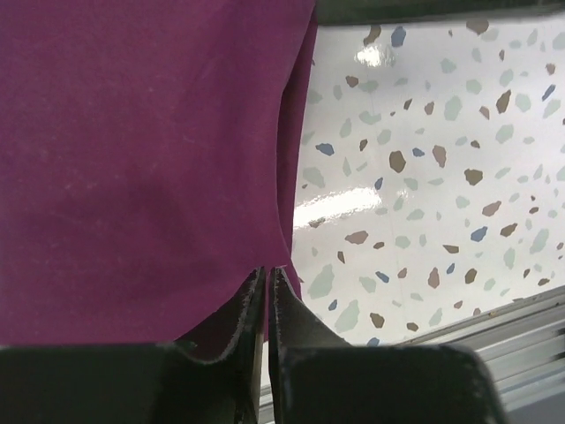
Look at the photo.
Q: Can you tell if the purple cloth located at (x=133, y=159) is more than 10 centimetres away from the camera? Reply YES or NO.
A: YES
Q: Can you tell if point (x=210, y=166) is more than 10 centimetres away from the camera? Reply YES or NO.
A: YES
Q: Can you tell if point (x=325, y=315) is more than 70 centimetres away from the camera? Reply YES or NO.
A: NO
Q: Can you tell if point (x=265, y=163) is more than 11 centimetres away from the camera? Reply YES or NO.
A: YES
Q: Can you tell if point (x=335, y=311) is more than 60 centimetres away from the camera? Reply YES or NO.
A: NO
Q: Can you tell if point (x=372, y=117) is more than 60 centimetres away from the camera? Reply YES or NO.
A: NO
